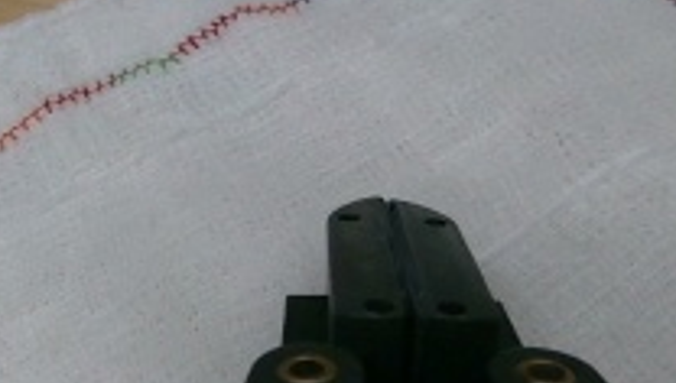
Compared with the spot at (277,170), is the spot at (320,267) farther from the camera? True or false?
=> False
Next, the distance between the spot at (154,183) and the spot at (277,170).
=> 0.023 m
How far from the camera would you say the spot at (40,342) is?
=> 0.114 m
